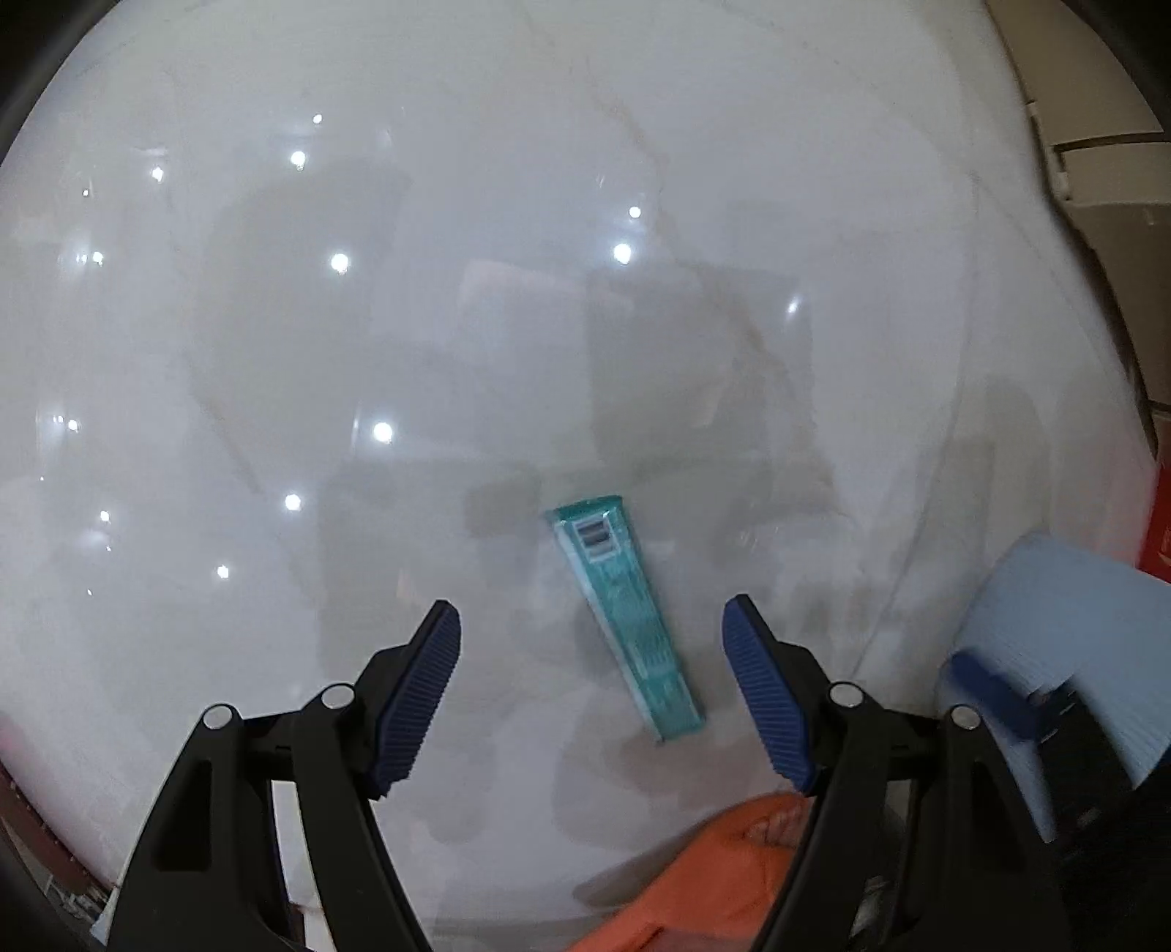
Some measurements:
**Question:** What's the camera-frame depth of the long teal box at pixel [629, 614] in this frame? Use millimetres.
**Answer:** 191 millimetres or so.

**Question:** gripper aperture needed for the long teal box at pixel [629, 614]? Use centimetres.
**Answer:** 2.7 centimetres

